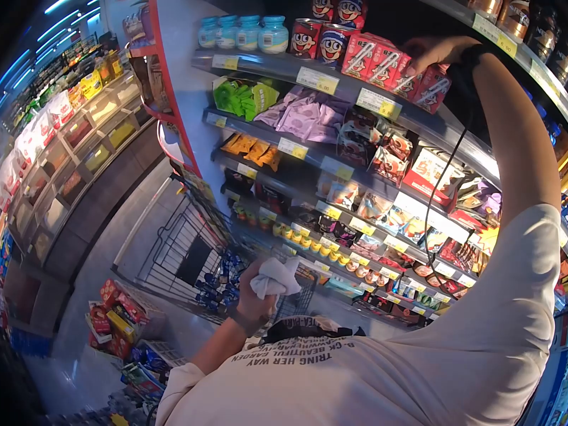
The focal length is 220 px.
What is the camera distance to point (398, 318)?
47.15 inches

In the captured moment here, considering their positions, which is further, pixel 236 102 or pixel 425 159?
pixel 236 102

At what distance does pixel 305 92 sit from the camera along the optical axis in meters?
0.56

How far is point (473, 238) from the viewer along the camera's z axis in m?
0.43

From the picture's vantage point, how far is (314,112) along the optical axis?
1.816 ft

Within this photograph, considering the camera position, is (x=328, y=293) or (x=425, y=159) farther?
(x=328, y=293)

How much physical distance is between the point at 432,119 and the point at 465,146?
8.6cm

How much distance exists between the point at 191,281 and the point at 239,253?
1.125ft

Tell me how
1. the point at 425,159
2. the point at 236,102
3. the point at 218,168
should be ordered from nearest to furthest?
the point at 425,159
the point at 236,102
the point at 218,168

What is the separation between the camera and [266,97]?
22.75 inches

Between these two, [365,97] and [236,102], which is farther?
[236,102]

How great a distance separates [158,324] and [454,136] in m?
1.78

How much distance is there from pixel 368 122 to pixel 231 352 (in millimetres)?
664

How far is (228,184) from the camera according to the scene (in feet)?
3.30

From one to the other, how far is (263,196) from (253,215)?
0.780 ft

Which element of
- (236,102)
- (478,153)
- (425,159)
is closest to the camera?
(478,153)

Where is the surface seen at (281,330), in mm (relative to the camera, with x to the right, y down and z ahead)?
(-9, 241, 401)

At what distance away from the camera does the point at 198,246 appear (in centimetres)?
100.5

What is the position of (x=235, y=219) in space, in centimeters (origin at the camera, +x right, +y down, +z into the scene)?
(-27.7, 3.6, 123.0)

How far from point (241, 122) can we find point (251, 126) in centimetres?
4.0

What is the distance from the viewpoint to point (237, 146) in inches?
29.65

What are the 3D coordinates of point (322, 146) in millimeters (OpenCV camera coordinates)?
(98, -175, 550)

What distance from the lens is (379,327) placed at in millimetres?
1342
